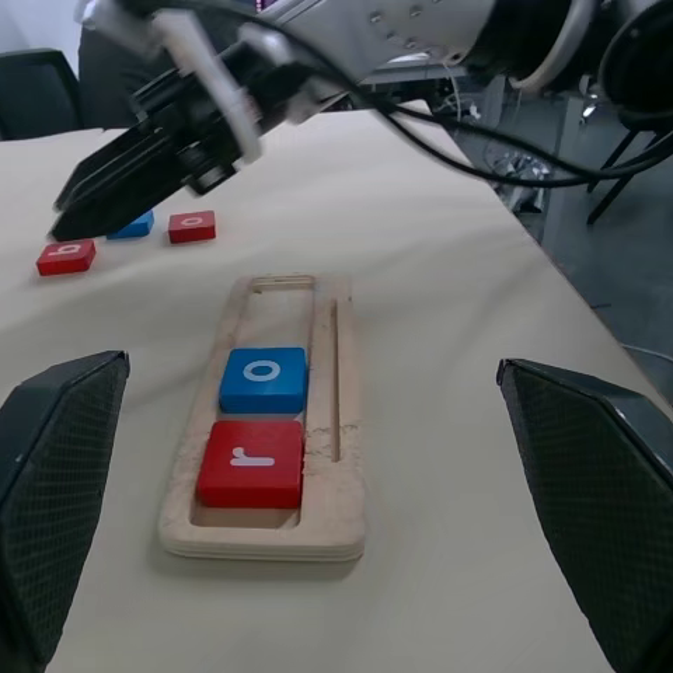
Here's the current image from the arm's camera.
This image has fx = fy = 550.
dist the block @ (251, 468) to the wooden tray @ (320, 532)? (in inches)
1.1
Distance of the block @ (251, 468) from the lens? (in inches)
6.6
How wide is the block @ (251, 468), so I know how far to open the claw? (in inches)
1.2
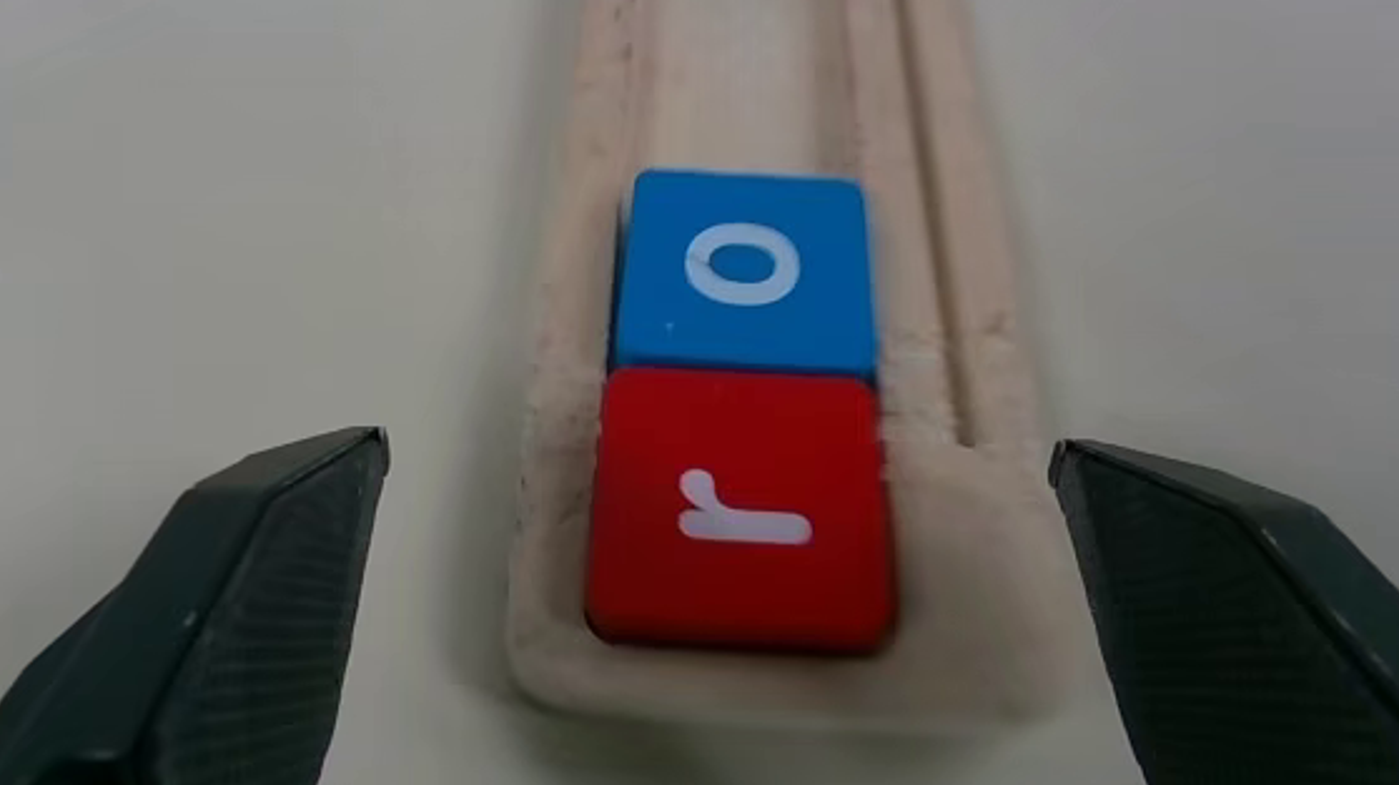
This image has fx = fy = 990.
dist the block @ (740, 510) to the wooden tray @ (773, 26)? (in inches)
3.6
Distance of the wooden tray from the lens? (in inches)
6.3
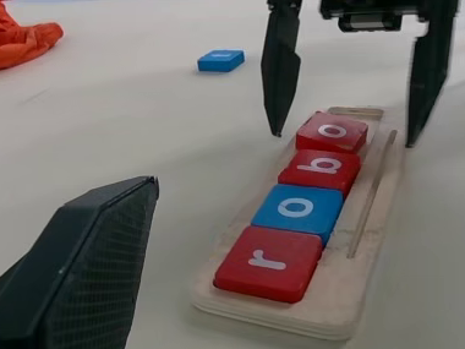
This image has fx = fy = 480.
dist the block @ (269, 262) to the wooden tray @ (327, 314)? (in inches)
1.1
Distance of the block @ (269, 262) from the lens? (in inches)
6.5
